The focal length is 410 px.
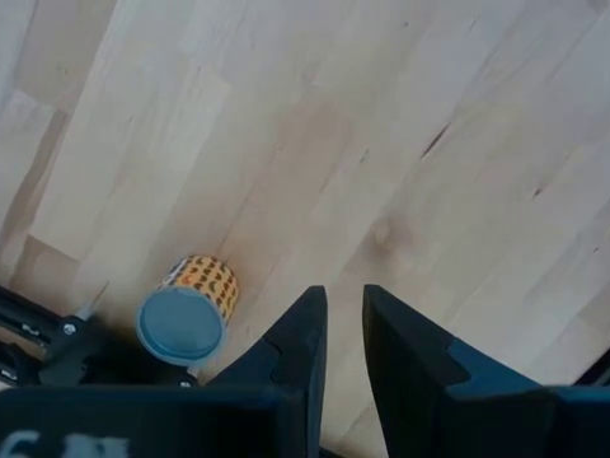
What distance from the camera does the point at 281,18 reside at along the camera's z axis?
0.279m

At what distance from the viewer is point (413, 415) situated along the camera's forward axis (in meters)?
0.071

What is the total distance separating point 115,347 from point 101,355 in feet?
0.040

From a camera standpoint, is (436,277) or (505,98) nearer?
(505,98)

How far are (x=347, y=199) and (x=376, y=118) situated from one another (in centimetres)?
6.3

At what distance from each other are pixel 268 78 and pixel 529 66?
18.0 cm

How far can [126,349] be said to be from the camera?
1.164 ft

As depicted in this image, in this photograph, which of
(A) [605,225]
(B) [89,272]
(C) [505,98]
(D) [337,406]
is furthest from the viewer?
(D) [337,406]

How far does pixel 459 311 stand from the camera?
34.4 centimetres

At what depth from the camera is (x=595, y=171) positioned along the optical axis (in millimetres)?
303

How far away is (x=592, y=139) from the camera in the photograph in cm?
29.6

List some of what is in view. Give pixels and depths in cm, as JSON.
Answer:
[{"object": "orange-patterned can", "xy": [189, 313], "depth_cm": 29.2}]

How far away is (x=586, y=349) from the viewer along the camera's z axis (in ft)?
1.151

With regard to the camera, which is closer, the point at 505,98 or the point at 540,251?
the point at 505,98

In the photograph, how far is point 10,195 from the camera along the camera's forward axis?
325 mm

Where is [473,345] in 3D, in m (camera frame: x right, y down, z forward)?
(0.145, 0.100, 0.353)

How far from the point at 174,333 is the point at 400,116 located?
8.94 inches

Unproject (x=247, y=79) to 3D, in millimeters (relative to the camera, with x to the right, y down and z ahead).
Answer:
(-41, -106, 292)
